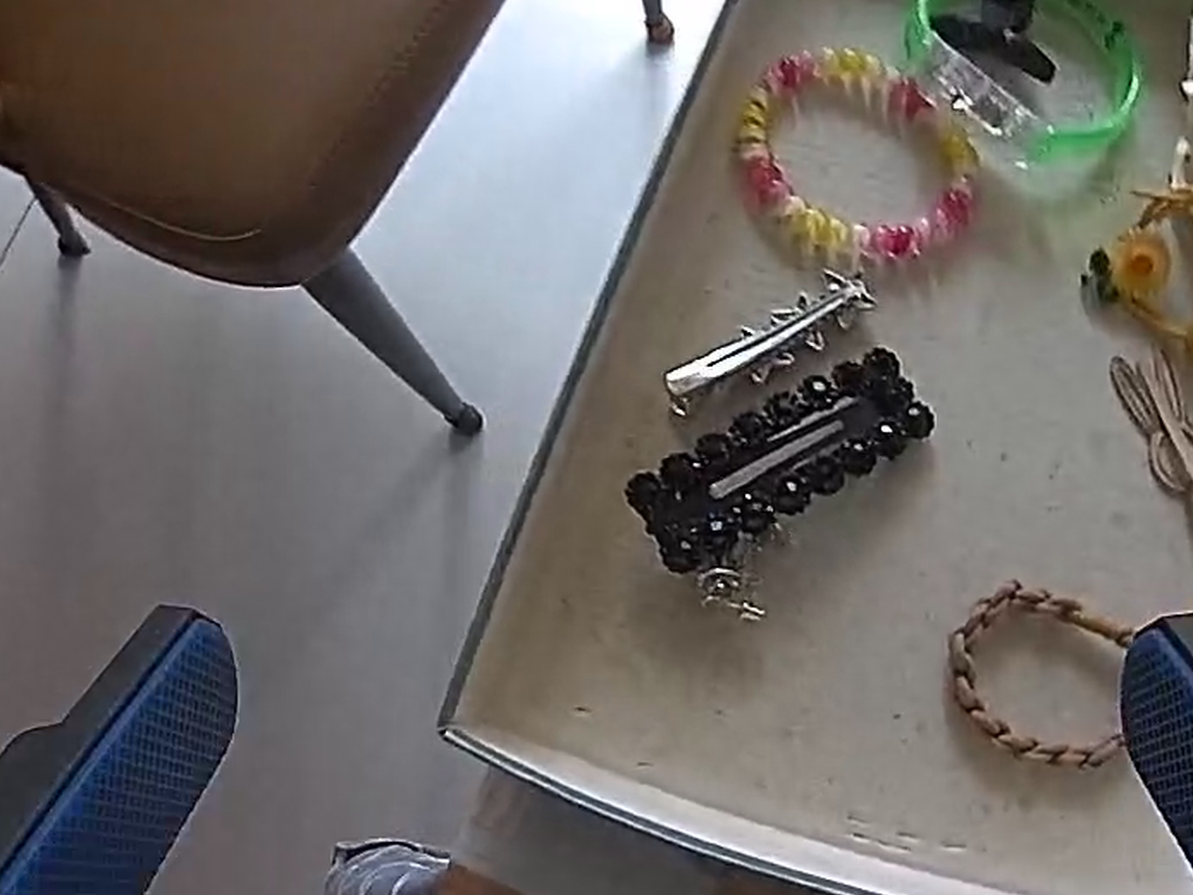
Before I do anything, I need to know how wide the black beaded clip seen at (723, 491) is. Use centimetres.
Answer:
around 2.8cm
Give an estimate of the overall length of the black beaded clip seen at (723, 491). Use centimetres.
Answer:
around 7.9cm
